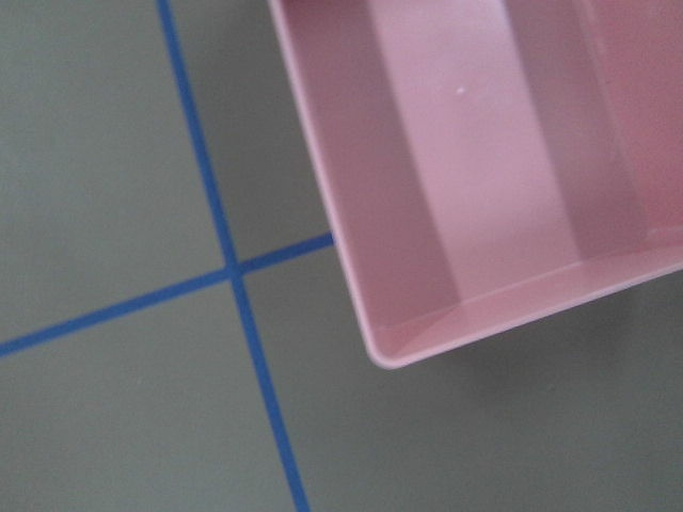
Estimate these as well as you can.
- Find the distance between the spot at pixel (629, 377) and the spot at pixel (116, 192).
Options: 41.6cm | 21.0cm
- 41.6cm
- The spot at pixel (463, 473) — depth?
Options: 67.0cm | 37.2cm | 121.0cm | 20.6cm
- 37.2cm
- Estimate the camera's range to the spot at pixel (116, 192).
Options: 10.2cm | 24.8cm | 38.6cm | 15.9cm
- 38.6cm
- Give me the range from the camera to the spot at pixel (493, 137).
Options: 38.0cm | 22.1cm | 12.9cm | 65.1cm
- 38.0cm
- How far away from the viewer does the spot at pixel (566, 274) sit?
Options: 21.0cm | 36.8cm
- 36.8cm
